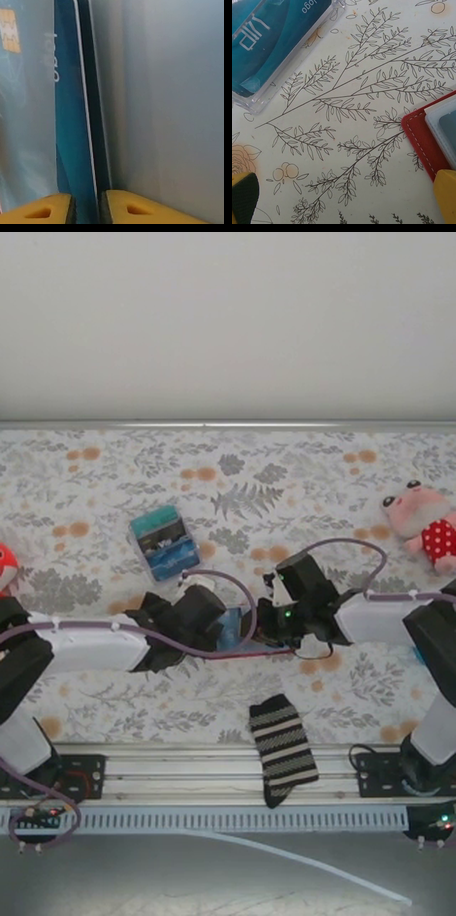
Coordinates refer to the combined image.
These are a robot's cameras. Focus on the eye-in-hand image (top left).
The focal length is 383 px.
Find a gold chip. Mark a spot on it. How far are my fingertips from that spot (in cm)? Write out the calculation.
Where the fingertips would meet: at (88, 211), depth ≈ 9.4 cm
Gold chip: at (6, 24), depth ≈ 9.9 cm
Ahead = object depth − fingertip depth = 9.9 − 9.4 = 0.5 cm
Right of the fingertips ≈ -2.1 cm
Down from the fingertips ≈ -4.6 cm
Total distance = √(ahead² + right² + down²) = √(0.5² + (-2.1)² + (-4.6)²) = 5.1 cm
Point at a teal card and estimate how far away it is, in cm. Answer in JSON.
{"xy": [71, 131], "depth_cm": 9.1}
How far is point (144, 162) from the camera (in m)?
0.086
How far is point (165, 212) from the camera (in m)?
0.078
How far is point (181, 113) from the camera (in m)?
0.074
